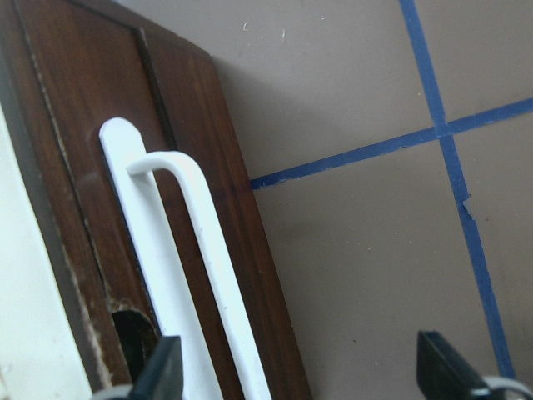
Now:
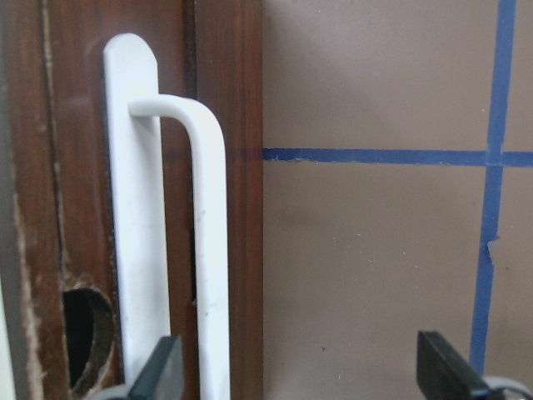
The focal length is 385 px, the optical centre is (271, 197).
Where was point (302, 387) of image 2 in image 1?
[347, 383]
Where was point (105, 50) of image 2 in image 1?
[100, 134]
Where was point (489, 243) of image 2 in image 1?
[464, 202]
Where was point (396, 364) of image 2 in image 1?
hidden
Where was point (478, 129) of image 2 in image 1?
[420, 110]
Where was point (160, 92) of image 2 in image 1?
[147, 152]
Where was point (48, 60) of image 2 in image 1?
[63, 151]
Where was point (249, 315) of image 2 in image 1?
[278, 327]
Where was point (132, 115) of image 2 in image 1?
[131, 174]
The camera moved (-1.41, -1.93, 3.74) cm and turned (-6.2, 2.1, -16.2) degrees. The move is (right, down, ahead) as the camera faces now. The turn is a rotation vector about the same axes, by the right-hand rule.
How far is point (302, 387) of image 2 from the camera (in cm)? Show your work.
In image 1: (347, 383)
Lens distortion: small
Without the rotation = (347, 383) rotated by (6.2, -2.1, 16.2) degrees = (283, 345)
Disparity in y = 345 - 387 = -42 px
Pixels from centre = 345 - 197 = 148 px
Depth = (focal length · move down - pixels from centre · move ahead) / disparity = (385 · (-1.93) - 148 · 3.74) / (-42) = (-743.05 - 553.52) / (-42) = -1296.57 / (-42) = 30.9 cm
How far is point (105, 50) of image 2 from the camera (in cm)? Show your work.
In image 1: (100, 134)
Lens distortion: small
Without the rotation = (100, 134) rotated by (6.2, -2.1, 16.2) degrees = (109, 39)
Disparity in y = 39 - 50 = -11 px
Pixels from centre = 39 - 197 = -158 px
Depth = (focal length · move down - pixels from centre · move ahead) / disparity = (385 · (-1.93) - (-158) · 3.74) / (-11) = (-743.05 - (-590.92)) / (-11) = -152.13 / (-11) = 13.8 cm
